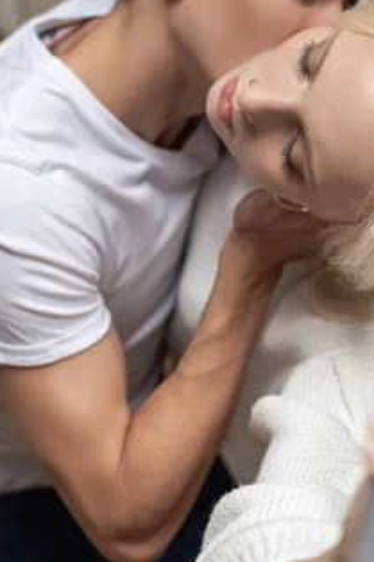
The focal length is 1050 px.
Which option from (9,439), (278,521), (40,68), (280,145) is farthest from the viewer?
(9,439)

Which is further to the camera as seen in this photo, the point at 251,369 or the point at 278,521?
the point at 251,369

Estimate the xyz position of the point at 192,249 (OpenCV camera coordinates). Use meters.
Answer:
(0.01, -0.04, 1.20)

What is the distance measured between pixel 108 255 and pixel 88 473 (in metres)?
0.23

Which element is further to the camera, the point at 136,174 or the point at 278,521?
the point at 136,174

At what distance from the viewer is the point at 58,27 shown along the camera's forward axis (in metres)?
1.18

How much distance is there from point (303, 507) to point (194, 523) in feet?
2.64

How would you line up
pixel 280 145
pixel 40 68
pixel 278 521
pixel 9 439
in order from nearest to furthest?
pixel 278 521 < pixel 280 145 < pixel 40 68 < pixel 9 439

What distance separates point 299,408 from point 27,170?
1.20ft

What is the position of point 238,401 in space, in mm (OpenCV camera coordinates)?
(55, 127, 1114)

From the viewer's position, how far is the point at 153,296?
123 cm

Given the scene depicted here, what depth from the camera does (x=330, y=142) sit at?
858 millimetres

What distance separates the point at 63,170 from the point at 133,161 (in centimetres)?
9

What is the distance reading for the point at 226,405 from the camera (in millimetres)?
1024

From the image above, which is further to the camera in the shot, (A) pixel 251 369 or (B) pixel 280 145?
(A) pixel 251 369

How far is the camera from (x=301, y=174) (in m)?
0.91

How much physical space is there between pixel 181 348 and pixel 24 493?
0.32m

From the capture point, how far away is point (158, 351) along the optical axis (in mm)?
1347

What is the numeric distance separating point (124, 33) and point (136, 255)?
0.24 metres

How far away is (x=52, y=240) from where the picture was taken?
3.39 ft

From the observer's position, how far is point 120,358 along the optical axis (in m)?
1.07

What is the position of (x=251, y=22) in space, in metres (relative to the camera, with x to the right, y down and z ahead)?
(0.06, -0.25, 1.01)

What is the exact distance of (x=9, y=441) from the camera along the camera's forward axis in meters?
1.35
